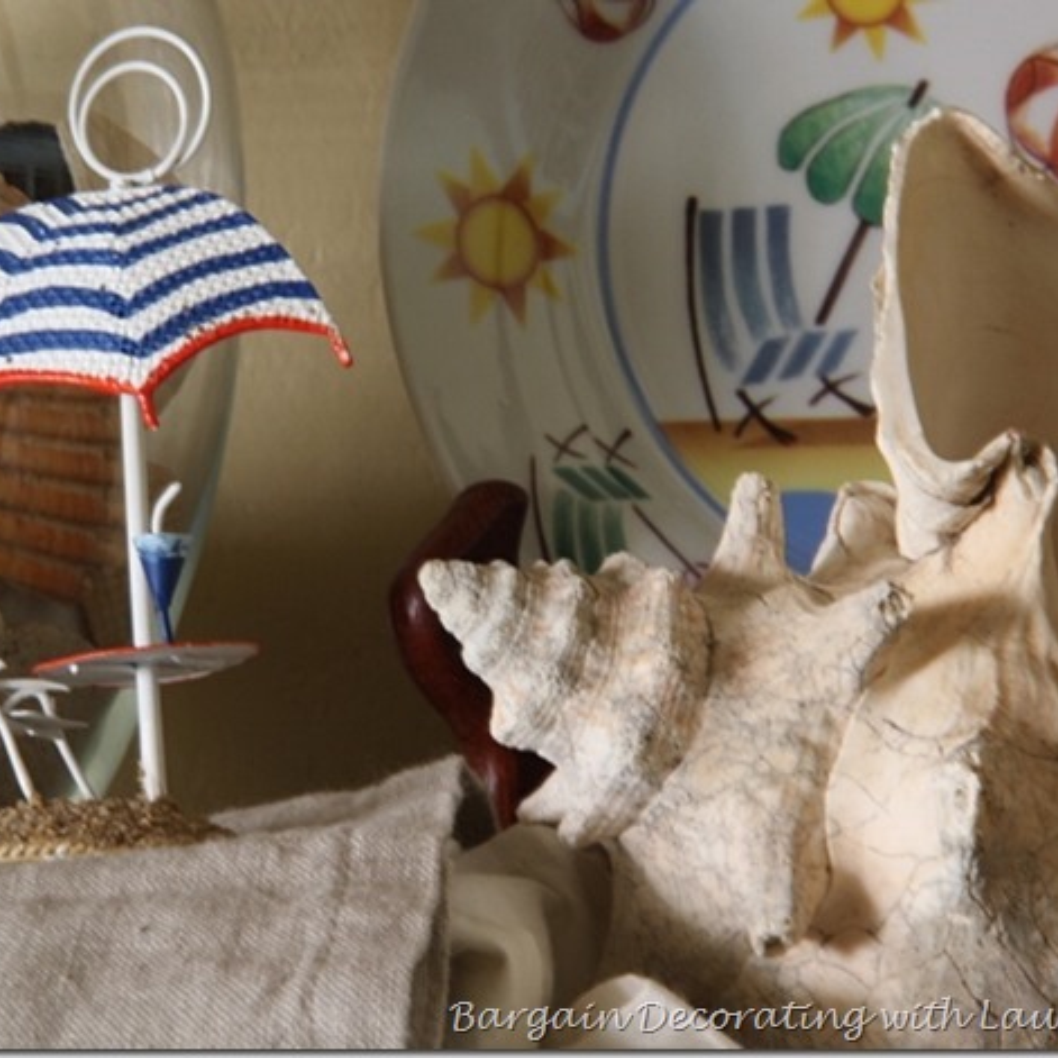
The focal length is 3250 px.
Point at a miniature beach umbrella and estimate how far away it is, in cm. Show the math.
Pixel: (108, 311)
Endpoints: (122, 34), (149, 796)
Size in the image = sqrt((149 - 122)^2 + (796 - 34)^2) = 762 px
Actual size: about 12.0 cm
Depth = focal length * actual size / size in the image = 3250 * 12.0 / 762 = 51.2 cm
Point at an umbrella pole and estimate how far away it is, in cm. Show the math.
Pixel: (142, 598)
Endpoints: (129, 396), (151, 800)
Size in the image = sqrt((151 - 129)^2 + (800 - 396)^2) = 405 px
Actual size: about 6.5 cm
Depth = focal length * actual size / size in the image = 3250 * 6.5 / 405 = 52.2 cm
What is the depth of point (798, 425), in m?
0.635
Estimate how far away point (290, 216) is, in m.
0.715
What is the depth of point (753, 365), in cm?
63.8
